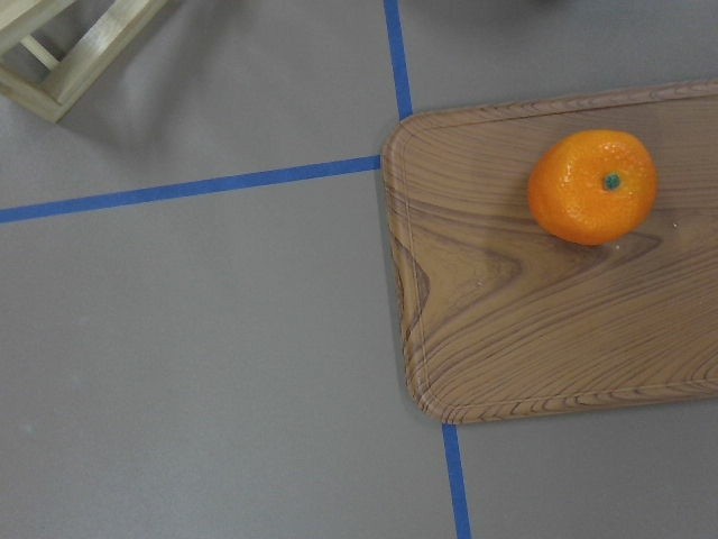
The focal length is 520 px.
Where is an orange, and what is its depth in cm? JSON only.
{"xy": [595, 184], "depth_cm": 30.8}
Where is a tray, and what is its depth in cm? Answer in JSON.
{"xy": [524, 322], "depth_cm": 35.7}
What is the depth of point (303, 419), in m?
0.37
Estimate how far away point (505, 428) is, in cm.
36.7
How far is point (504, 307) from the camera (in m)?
0.36
